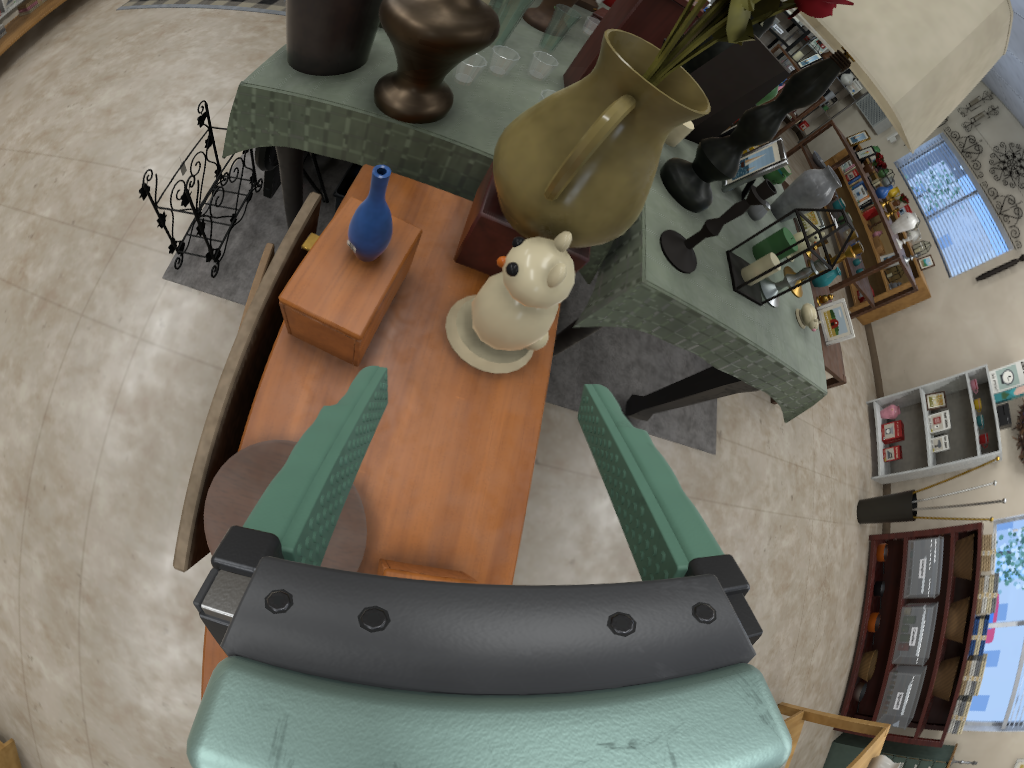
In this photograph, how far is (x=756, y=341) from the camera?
781 millimetres

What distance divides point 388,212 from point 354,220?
1.46 inches

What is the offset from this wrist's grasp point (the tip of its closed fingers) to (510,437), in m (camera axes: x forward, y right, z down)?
(0.408, 0.009, 0.072)

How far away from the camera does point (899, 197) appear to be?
2791 mm

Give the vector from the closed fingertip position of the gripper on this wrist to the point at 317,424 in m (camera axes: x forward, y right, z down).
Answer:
(-0.055, -0.048, 0.008)

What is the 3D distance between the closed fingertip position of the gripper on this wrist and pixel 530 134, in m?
0.35

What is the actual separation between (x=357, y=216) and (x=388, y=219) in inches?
1.29

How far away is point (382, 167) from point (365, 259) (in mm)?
131

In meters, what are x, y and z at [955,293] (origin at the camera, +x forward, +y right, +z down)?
(2.148, 4.270, -0.871)

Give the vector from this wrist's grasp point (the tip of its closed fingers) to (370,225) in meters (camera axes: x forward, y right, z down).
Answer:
(0.205, -0.132, -0.164)

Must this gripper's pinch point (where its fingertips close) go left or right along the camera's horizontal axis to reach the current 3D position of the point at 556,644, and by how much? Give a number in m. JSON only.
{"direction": "right", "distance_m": 0.017}

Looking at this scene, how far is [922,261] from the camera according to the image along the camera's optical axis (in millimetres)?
2354

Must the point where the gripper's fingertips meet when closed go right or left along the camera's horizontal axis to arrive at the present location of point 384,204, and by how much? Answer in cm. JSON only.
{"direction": "left", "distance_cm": 11.5}

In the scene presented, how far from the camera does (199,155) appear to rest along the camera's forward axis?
108.2cm

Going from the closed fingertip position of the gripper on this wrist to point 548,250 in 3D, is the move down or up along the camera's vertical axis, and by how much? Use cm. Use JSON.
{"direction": "up", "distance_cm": 14.2}

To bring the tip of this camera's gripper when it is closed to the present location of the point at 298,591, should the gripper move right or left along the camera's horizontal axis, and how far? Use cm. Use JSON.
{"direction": "left", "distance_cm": 2.1}

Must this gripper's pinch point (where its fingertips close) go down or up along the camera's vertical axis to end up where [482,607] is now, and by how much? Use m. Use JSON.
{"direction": "down", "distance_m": 0.029}

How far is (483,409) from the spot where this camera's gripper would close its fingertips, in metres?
0.41

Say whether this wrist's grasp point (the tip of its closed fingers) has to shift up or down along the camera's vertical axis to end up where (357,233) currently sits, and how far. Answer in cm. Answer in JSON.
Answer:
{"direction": "up", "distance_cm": 16.1}

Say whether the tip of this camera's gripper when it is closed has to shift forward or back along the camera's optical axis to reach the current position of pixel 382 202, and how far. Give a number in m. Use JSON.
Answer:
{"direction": "forward", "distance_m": 0.190}
